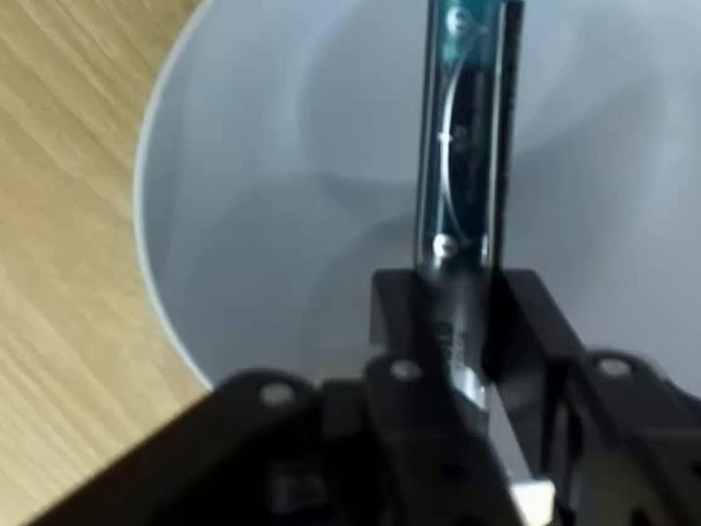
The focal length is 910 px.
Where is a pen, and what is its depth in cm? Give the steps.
Pixel: (466, 119)
Opposite edges: (421, 158), (506, 165)
Apparent span = sqrt((506 - 421)**2 + (165 - 158)**2) = 85 px
True span ~ 1.4 cm
Depth = focal length * true span / apparent span = 910 * 1.4 / 85 = 15.0 cm
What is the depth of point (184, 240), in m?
0.225
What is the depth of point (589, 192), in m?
0.280
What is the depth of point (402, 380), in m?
0.125
